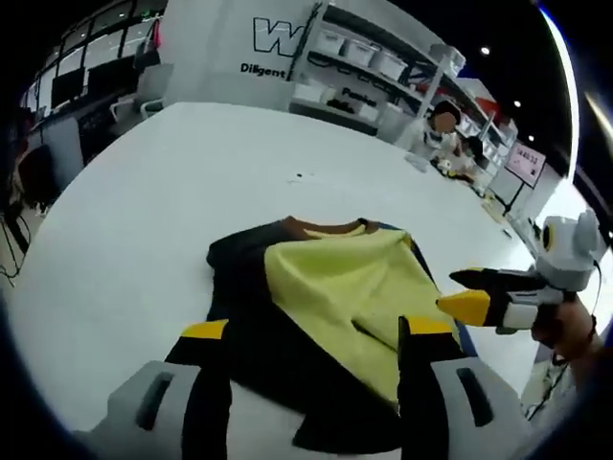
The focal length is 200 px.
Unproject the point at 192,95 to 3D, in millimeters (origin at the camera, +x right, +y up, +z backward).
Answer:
(-1208, 1371, -1466)

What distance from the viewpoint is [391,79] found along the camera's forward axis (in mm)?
1537

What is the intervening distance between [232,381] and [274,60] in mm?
2588

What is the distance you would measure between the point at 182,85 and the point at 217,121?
161.5 cm

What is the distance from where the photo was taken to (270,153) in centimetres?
41.2

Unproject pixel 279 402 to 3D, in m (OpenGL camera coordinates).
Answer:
(-0.025, -0.132, -0.113)

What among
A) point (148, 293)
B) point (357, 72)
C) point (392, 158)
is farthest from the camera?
point (357, 72)

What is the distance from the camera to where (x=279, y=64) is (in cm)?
172.7

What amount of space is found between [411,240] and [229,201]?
265mm

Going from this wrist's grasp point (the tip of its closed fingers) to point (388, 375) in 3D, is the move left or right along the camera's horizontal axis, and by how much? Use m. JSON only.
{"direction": "right", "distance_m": 0.072}

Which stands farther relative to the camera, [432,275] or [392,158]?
[392,158]

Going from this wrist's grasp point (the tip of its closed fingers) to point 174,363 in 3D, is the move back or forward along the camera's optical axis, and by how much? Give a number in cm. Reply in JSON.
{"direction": "back", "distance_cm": 6.9}

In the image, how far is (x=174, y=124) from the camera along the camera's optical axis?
42.4 centimetres

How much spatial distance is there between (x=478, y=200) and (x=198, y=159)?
1455 millimetres

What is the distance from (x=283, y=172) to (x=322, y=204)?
0.106 meters

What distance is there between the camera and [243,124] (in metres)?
0.527

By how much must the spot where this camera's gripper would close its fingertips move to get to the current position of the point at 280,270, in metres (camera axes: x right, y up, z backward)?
(-0.024, 0.015, -0.047)

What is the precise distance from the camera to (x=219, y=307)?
15.3cm

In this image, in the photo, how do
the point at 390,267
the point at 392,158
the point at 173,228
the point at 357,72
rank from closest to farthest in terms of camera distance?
1. the point at 173,228
2. the point at 390,267
3. the point at 392,158
4. the point at 357,72

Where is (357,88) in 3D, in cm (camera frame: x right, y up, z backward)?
(59.6, 182.5, -211.6)

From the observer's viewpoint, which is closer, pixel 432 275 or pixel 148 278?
pixel 148 278

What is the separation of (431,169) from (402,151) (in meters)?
0.194

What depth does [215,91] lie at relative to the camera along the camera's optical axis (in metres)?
1.611

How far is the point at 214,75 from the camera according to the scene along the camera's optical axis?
4.957 ft

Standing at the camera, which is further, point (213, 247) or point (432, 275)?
point (432, 275)

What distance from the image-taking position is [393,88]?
6.779 feet

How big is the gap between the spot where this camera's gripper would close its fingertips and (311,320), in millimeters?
53
